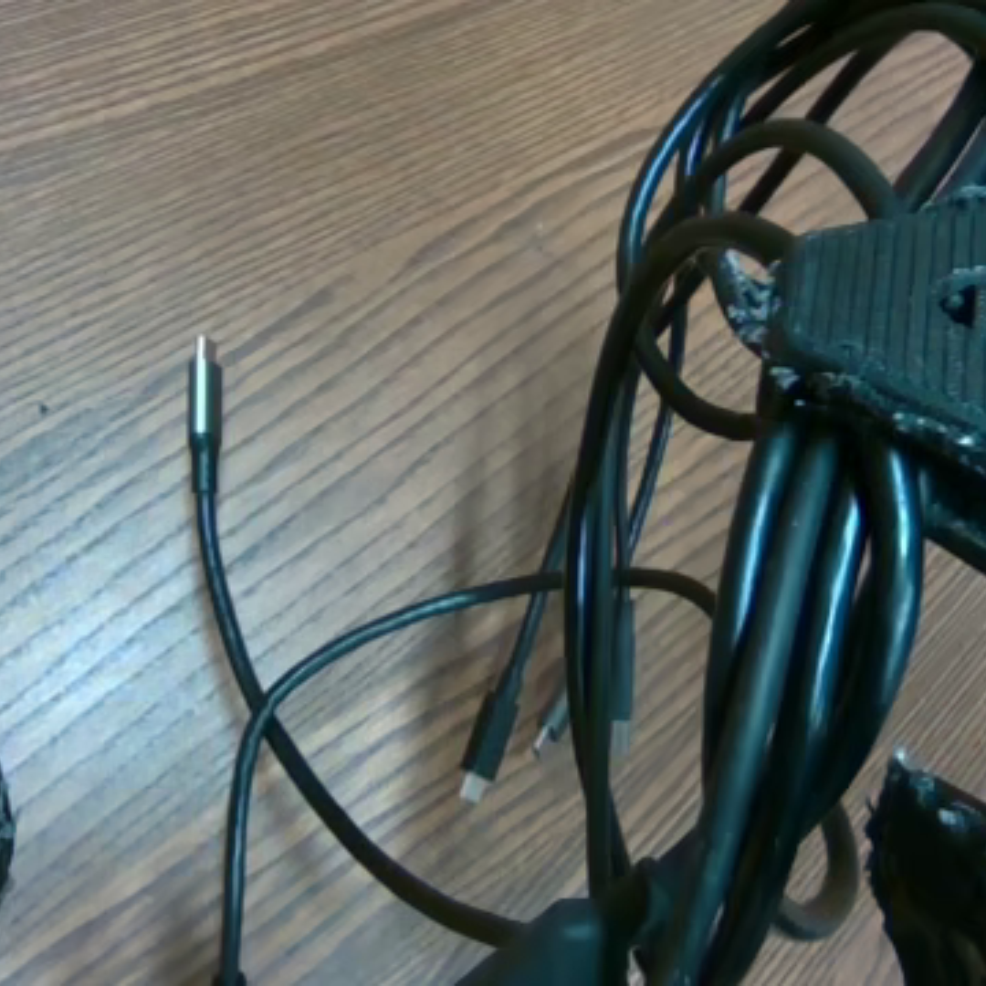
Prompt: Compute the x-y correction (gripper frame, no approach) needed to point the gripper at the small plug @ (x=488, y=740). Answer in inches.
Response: right 0.4 inches, down 4.6 inches

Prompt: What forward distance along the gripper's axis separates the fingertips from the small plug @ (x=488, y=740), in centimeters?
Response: 14.3 centimeters

